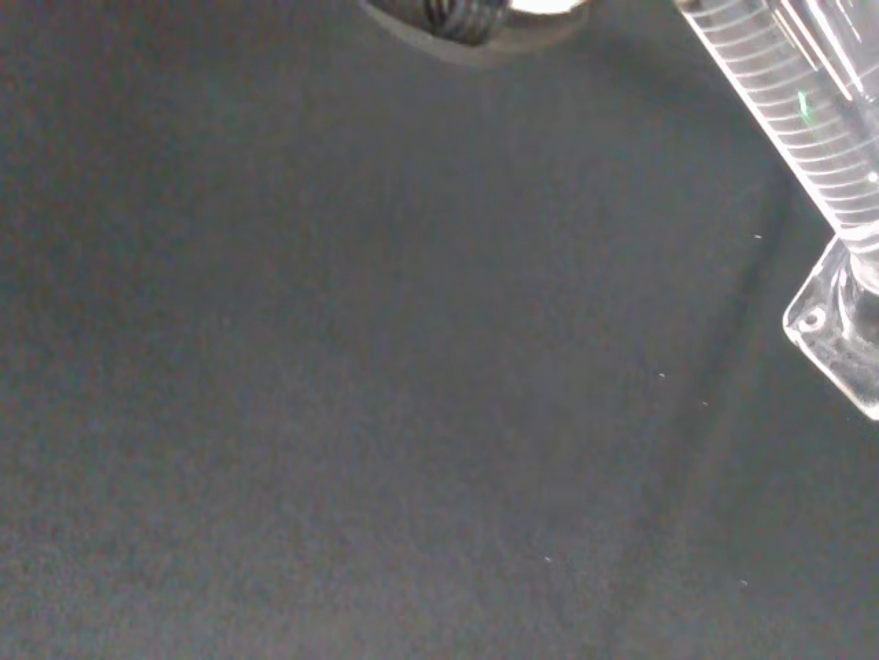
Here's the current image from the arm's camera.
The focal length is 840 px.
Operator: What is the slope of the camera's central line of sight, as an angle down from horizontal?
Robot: Approx. 76 degrees.
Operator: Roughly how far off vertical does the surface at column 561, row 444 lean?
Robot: Approx. 90 degrees.
